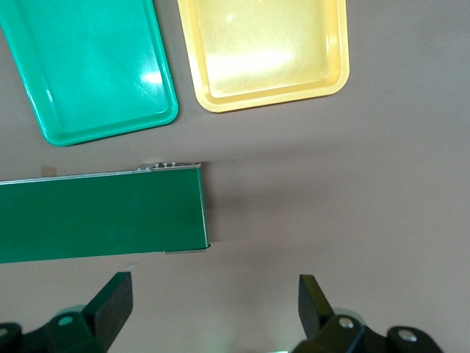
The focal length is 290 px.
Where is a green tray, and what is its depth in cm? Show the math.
Position in the image: (90, 59)
Edge pixels: (20, 75), (162, 45)
Size in the image = √((162 − 20)² + (75 − 45)²) = 145 px
Physical size ≈ 24.9 cm
Distance = focal length × physical size ÷ size in the image = 290 × 24.9 ÷ 145 = 49.8 cm
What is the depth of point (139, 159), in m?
0.546
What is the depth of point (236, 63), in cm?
50.0
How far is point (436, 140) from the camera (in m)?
0.538
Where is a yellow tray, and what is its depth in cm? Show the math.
Position in the image: (258, 51)
Edge pixels: (189, 55), (347, 55)
Size in the image = 347 − 189 = 158 px
Physical size ≈ 26.9 cm
Distance = focal length × physical size ÷ size in the image = 290 × 26.9 ÷ 158 = 49.4 cm
